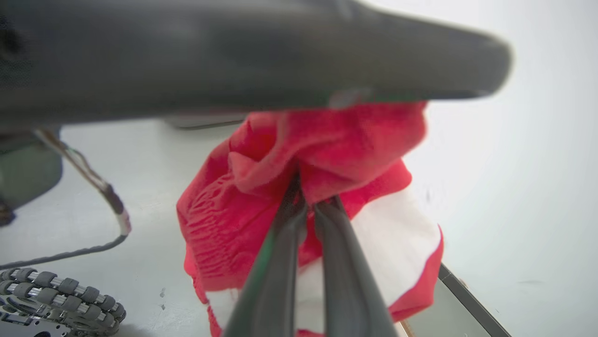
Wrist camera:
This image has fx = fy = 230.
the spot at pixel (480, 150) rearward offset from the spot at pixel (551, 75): 12 cm
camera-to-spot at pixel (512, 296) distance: 47 cm
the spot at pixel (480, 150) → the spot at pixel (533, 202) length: 13 cm
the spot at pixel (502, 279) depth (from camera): 48 cm
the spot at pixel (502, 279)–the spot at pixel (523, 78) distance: 41 cm
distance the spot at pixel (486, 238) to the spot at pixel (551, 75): 34 cm
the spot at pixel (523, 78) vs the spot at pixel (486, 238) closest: The spot at pixel (523, 78)
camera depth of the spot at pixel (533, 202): 42 cm
